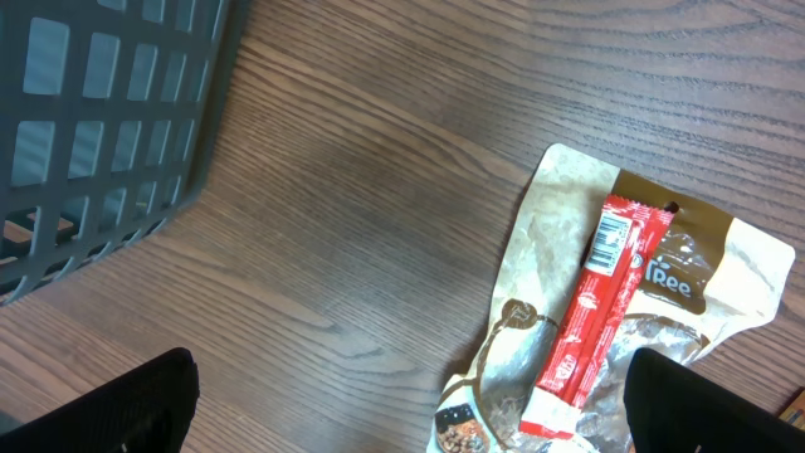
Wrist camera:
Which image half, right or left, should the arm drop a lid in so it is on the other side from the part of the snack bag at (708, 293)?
Left
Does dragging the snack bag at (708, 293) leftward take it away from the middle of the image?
No
